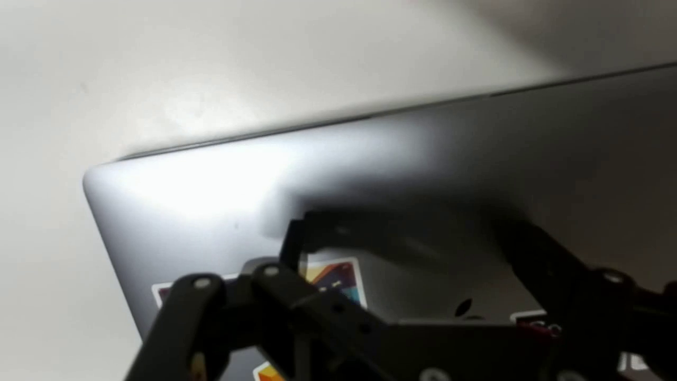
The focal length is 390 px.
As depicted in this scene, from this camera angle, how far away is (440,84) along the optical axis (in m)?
0.169

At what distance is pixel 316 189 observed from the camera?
0.595 ft

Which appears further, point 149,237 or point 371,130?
point 149,237

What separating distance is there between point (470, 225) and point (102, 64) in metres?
0.185

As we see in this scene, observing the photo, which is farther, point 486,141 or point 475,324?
point 486,141

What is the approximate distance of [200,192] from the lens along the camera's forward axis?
0.613 feet

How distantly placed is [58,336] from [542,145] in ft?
0.897

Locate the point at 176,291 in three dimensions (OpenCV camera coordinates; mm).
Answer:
(-43, 26, 103)

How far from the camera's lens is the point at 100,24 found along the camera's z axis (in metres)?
0.173

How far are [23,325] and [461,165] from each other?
0.838 ft

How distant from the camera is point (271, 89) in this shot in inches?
6.90

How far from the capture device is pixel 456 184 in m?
0.175

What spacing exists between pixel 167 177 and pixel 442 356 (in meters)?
0.155

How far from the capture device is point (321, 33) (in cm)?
16.7

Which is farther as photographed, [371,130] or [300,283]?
[371,130]

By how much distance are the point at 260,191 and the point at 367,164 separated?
2.06 inches

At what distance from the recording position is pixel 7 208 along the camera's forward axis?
202 millimetres

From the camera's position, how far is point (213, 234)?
7.54 inches

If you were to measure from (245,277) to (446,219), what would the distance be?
0.326 ft

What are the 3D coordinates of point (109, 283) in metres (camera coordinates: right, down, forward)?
(-0.124, 0.049, 0.209)

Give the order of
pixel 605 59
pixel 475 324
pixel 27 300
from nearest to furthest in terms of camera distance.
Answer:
pixel 475 324 < pixel 605 59 < pixel 27 300

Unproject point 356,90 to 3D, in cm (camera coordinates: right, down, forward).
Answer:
(0.7, -4.5, 17.2)

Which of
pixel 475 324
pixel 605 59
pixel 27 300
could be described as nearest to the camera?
pixel 475 324
